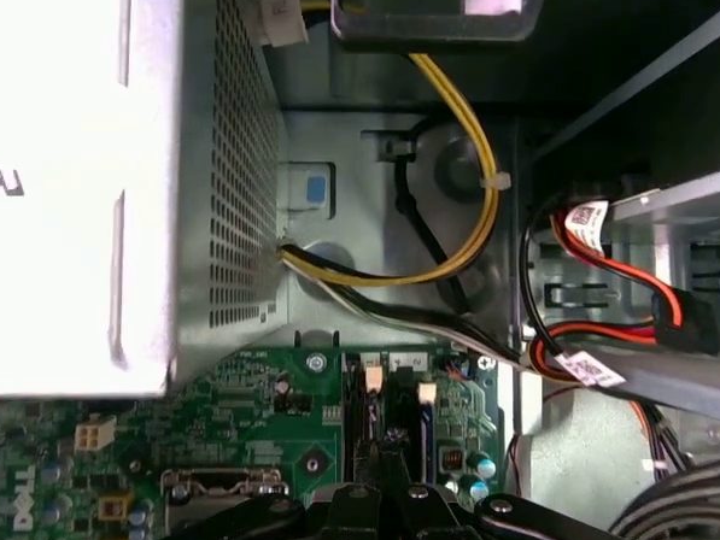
How far is pixel <363, 131> from me, looking through this camera? 9 inches
I'm trying to figure out if the silver power supply at pixel <87, 182> or pixel <496, 118> is closer to the camera. Which? The silver power supply at pixel <87, 182>
How far is pixel <158, 153> to pixel <280, 53>? 5 inches
